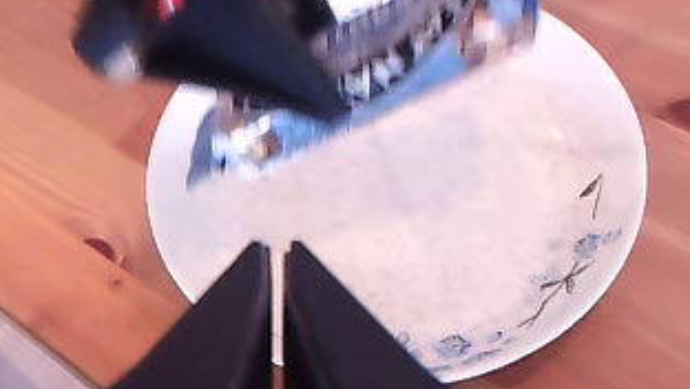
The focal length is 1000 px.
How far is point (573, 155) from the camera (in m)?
0.41
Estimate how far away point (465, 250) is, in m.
0.40
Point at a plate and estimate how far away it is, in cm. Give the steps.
Pixel: (474, 213)
Edge pixels: (166, 265), (645, 168)
Size in pixels = √((645 − 166)² + (265 − 168)²) = 489 px
Real size ≈ 18.6 cm
Depth = focal length × real size ÷ size in pixels = 1000 × 18.6 ÷ 489 = 38.0 cm
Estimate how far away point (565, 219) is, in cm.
39.3
